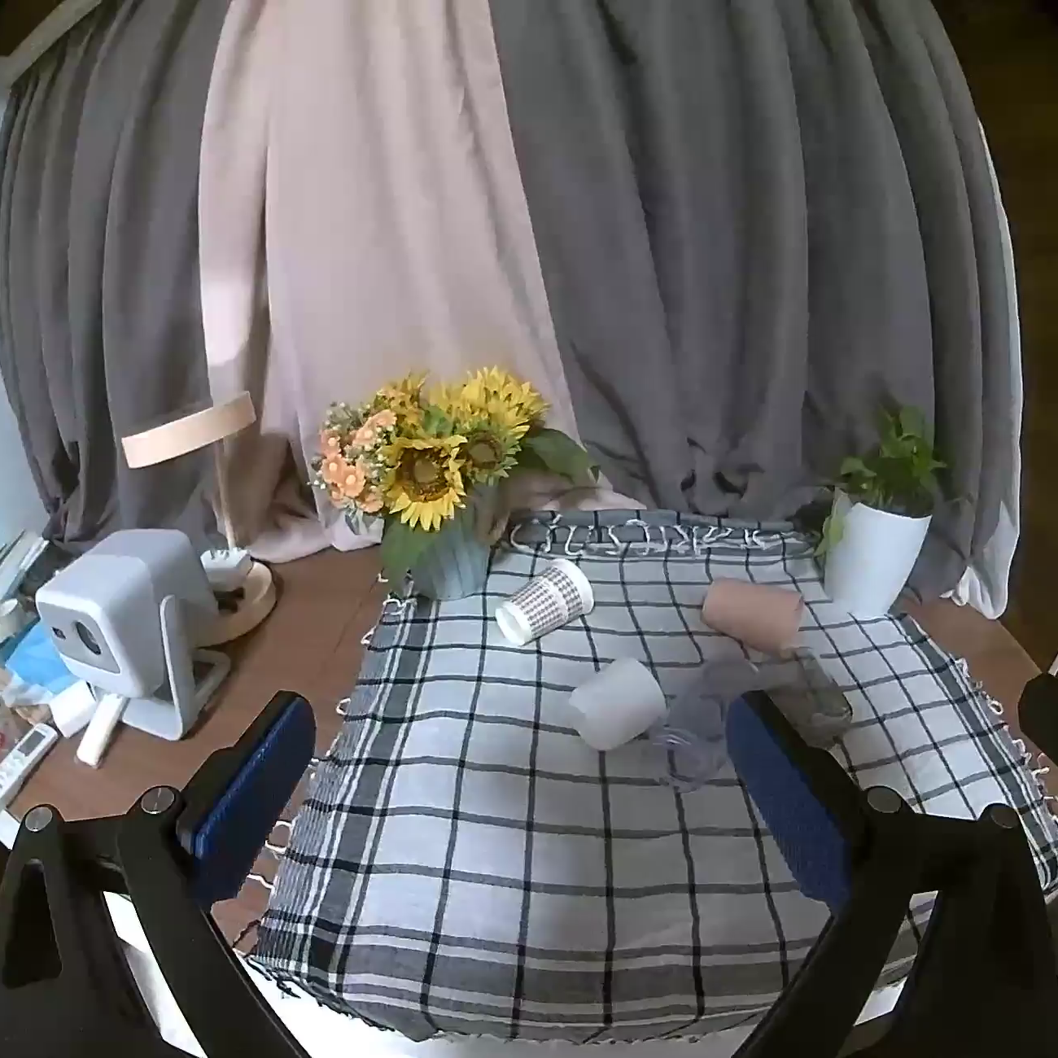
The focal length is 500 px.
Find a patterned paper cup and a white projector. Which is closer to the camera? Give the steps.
Patterned paper cup: pixel (544, 601), depth ≈ 52.8 cm
White projector: pixel (128, 619), depth ≈ 34.2 cm
Depths: 34.2 < 52.8
Closer to the camera: white projector
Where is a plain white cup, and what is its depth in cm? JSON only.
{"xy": [618, 702], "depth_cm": 38.9}
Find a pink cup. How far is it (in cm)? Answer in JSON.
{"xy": [752, 613], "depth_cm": 49.4}
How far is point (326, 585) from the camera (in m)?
0.676
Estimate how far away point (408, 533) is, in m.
0.497
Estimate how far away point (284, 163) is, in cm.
44.8
